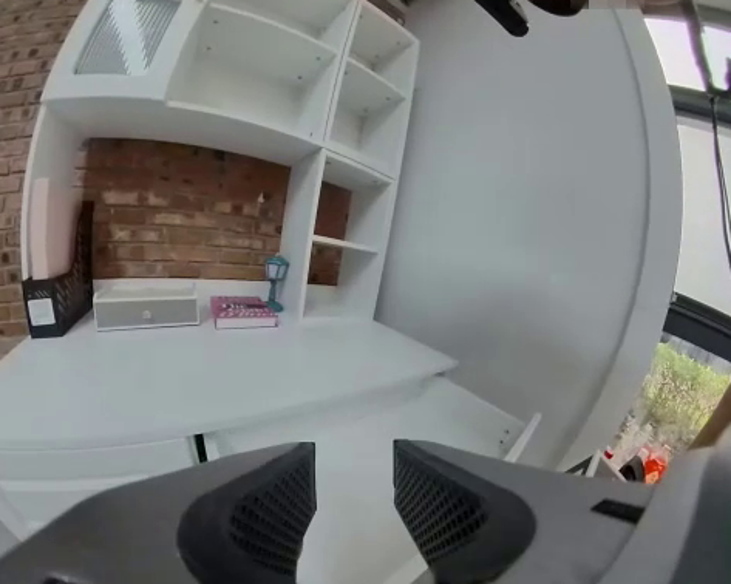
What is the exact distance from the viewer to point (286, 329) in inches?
23.28

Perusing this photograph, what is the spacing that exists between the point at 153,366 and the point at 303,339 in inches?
12.90

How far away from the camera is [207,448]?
230mm

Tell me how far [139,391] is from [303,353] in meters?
0.310

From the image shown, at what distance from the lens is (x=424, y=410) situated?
0.505 meters

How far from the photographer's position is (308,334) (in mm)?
586

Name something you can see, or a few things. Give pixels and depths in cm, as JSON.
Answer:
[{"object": "drawer", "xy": [461, 424], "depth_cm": 46.5}]

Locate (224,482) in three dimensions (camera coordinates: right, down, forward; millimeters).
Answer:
(-45, 60, 52)

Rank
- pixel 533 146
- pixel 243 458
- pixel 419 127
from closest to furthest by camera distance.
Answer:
1. pixel 243 458
2. pixel 533 146
3. pixel 419 127

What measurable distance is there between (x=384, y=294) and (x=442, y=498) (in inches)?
39.89

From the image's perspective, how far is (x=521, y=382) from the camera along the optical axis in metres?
0.614

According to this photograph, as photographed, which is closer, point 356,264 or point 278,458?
point 278,458

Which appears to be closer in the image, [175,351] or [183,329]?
[175,351]

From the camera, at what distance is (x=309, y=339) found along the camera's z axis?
1.825ft

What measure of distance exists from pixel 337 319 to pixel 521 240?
2.080 feet

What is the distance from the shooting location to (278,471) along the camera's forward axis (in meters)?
0.068

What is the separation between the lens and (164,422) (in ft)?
0.643

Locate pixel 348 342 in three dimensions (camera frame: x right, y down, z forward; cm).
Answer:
(-4.3, 12.9, 58.6)
